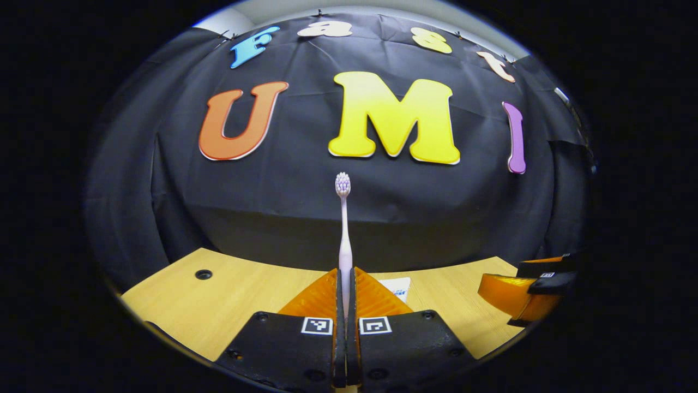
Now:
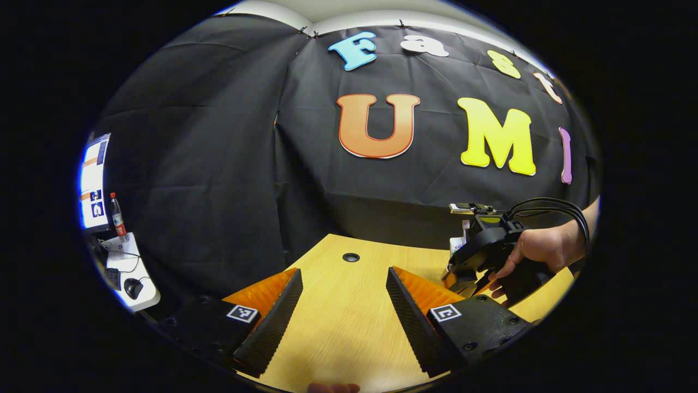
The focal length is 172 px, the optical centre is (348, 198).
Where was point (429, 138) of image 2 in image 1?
[292, 128]
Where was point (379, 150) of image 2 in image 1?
[231, 150]
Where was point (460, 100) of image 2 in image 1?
[338, 76]
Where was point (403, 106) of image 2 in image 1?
[266, 95]
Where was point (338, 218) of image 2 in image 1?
[204, 231]
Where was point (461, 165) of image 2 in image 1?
[329, 158]
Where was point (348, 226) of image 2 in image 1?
[212, 240]
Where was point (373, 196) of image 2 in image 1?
[224, 205]
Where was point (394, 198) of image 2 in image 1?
[244, 207]
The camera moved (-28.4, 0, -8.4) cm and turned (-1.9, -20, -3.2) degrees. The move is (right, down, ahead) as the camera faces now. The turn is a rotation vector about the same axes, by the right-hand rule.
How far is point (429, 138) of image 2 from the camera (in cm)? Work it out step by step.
Same point in image 1: (292, 128)
Lens distortion: too large to triangulate
Estimated depth: about 52.2 cm
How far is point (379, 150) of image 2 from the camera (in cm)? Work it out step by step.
Same point in image 1: (231, 150)
Lens distortion: too large to triangulate
Estimated depth: about 56.7 cm
